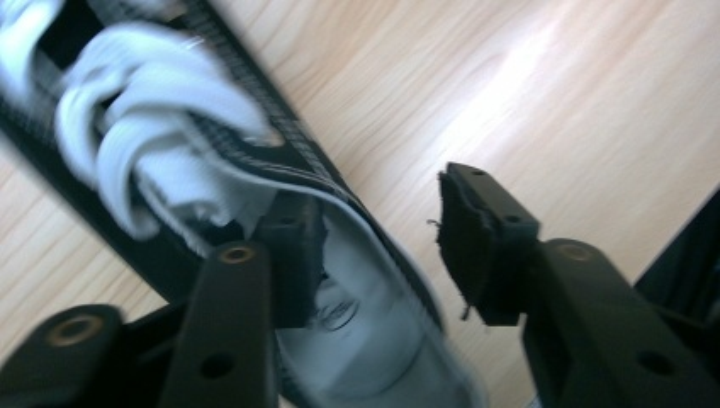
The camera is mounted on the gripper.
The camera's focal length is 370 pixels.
What distance separates pixel x=664, y=223 from the camera, in m? Approx. 0.182 m
Determine the distance from pixel x=289, y=51 to pixel x=496, y=45. Measure in m. Approx. 0.090 m
what depth is pixel x=556, y=21 at
Measure in m. Approx. 0.163 m
how far pixel x=303, y=283 from pixel x=664, y=223
Measure in m. Approx. 0.192 m
Can you estimate how far pixel x=556, y=21 is from pixel x=345, y=226, in m? Approx. 0.134 m
